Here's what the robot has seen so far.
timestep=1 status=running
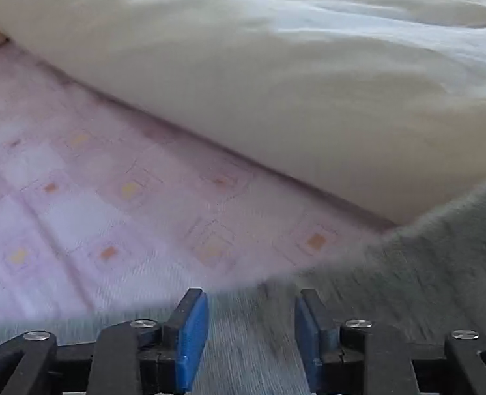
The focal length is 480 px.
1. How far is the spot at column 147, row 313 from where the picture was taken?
It's about 20.8 cm away.
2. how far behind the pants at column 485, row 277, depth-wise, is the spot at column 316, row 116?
Looks like 8.7 cm.
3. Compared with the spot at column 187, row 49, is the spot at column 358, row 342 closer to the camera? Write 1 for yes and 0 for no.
1
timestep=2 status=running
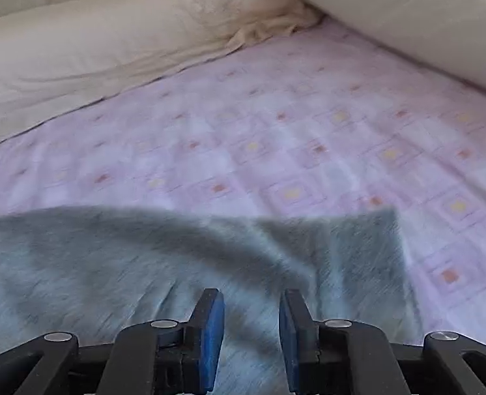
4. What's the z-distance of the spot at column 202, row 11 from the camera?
Approximately 65.1 cm.
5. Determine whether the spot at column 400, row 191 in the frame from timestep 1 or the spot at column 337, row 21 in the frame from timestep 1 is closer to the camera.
The spot at column 400, row 191 in the frame from timestep 1 sits closer.
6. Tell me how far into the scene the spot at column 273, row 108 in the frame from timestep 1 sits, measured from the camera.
It's 26.0 cm away.
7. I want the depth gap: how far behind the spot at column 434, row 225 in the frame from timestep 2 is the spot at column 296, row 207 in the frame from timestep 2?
It's 4.2 cm farther away.
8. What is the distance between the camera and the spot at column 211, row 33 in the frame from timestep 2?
Somewhere near 66.1 cm.
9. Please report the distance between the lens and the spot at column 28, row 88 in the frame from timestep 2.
59.4 cm or so.
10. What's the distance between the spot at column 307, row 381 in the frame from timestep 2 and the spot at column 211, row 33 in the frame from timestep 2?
Close to 63.3 cm.
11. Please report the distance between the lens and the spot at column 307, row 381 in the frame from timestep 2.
I'd estimate 9.2 cm.
